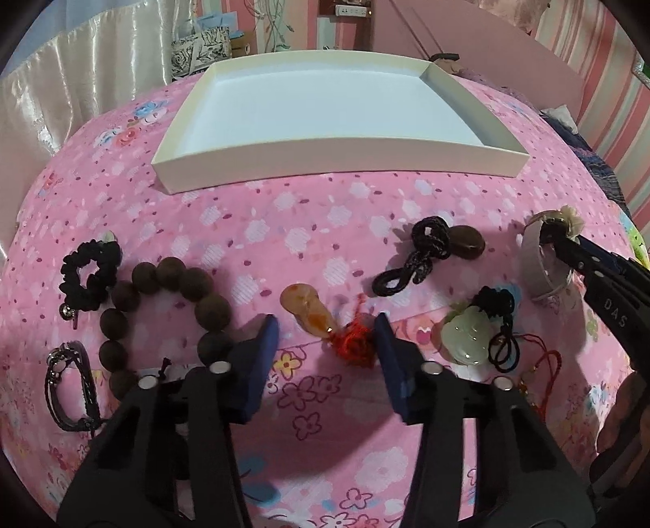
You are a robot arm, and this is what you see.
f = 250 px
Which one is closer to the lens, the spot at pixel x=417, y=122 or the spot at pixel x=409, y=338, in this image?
the spot at pixel x=409, y=338
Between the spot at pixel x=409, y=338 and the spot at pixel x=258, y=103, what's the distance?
264 millimetres
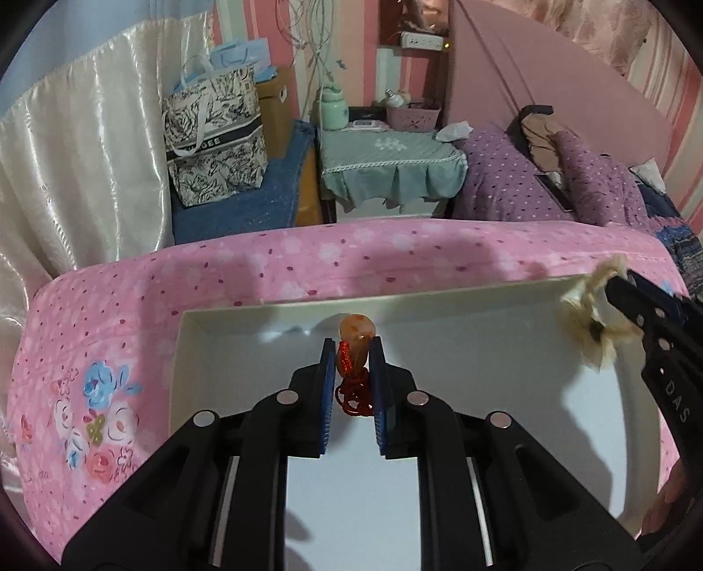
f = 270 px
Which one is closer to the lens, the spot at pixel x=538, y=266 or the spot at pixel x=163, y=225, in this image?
the spot at pixel x=538, y=266
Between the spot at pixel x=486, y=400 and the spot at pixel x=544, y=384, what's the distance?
49 millimetres
